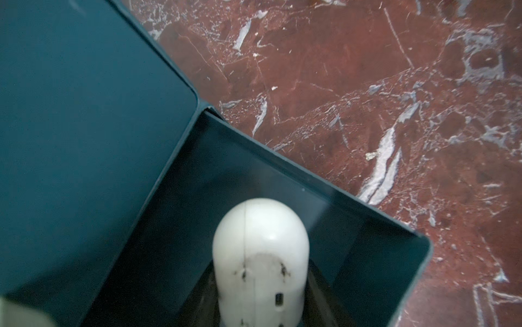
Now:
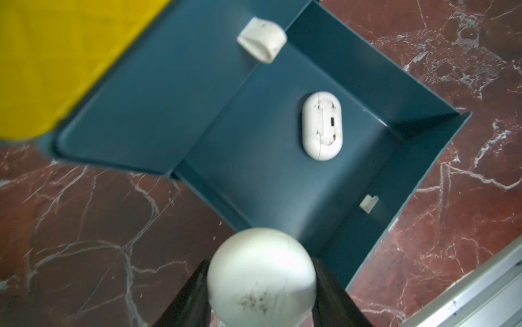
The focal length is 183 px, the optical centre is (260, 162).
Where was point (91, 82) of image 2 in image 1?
out of view
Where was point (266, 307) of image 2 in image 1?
out of view
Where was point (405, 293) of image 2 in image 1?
out of view
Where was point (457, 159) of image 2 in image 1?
[501, 276]
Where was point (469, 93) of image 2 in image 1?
[503, 157]
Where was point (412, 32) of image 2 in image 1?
[391, 77]
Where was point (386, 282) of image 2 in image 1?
out of view
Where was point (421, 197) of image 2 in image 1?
out of view
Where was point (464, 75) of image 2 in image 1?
[488, 128]
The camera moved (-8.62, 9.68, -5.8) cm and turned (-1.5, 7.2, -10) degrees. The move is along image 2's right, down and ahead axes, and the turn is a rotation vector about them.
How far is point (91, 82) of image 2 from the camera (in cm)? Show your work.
Match in image 1: out of view, so can't triangulate
Estimated depth ~ 5.5 cm
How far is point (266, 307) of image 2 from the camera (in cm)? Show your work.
Match in image 1: out of view, so can't triangulate
Estimated depth ~ 7.4 cm
